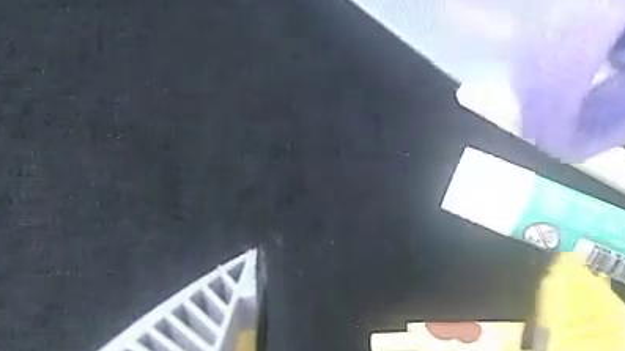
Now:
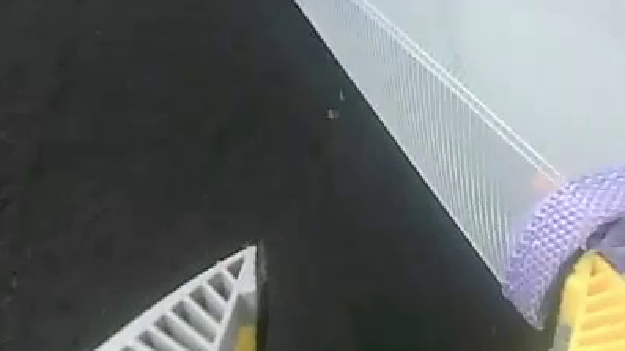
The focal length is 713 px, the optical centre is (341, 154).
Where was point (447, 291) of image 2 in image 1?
[366, 125]
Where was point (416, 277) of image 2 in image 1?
[335, 114]
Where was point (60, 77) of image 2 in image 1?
out of view
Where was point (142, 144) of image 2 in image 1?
[50, 2]
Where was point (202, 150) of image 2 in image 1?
[113, 5]
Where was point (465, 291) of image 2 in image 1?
[382, 124]
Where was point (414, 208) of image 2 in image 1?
[332, 48]
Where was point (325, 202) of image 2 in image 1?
[243, 48]
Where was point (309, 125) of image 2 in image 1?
out of view
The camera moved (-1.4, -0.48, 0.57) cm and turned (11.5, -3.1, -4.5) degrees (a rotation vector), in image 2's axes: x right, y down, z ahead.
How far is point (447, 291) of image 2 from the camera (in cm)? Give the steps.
In image 1: (366, 125)
Lens distortion: small
Without the rotation = (366, 125) rotated by (-11.5, 3.1, 4.5) degrees = (402, 273)
Disparity in x = 402 − 447 = -45 px
Pixels from centre = 402 − 341 = 61 px
Depth = (focal length × move right − pixels from centre × move ahead) ÷ disparity = (713 × (-1.4) − 61 × 0.57) ÷ (-45) = (-998.2 − 34.77) ÷ (-45) = -1032.97 ÷ (-45) = 23.0 cm
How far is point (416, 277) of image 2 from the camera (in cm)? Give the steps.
In image 1: (335, 114)
Lens distortion: small
Without the rotation = (335, 114) rotated by (-11.5, 3.1, 4.5) degrees = (371, 259)
Disparity in x = 371 − 416 = -45 px
Pixels from centre = 371 − 341 = 30 px
Depth = (focal length × move right − pixels from centre × move ahead) ÷ disparity = (713 × (-1.4) − 30 × 0.57) ÷ (-45) = (-998.2 − 17.1) ÷ (-45) = -1015.3 ÷ (-45) = 22.6 cm
